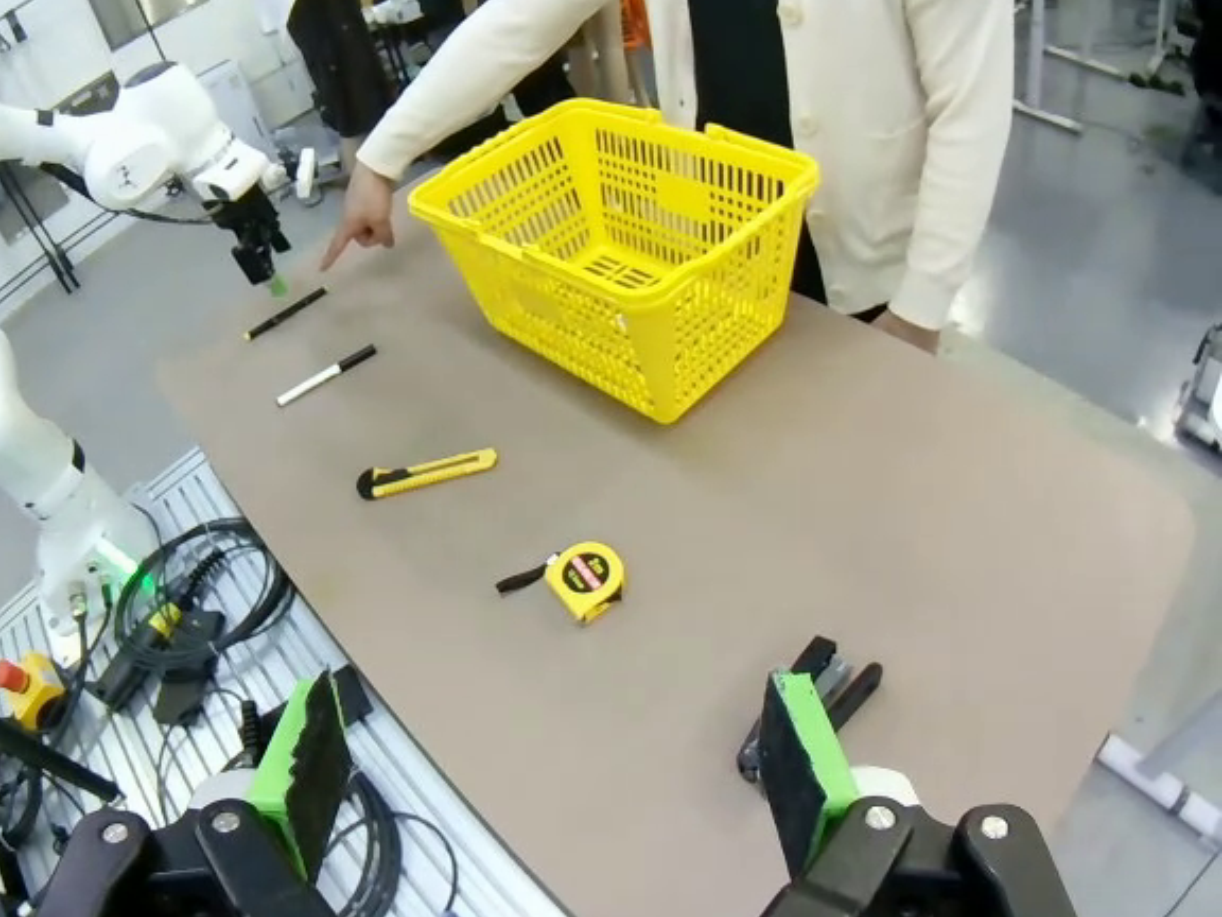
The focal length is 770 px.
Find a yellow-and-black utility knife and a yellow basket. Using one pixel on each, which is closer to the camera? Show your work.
Yellow-and-black utility knife: at (427, 476), depth ≈ 74.1 cm
Yellow basket: at (618, 243), depth ≈ 91.8 cm
Depths: 74.1 < 91.8
Closer: yellow-and-black utility knife
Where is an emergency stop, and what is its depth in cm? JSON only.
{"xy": [30, 690], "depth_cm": 78.1}
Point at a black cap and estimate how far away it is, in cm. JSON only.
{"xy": [361, 357], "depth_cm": 90.9}
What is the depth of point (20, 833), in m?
0.693
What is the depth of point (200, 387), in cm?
96.6
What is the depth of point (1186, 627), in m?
1.198
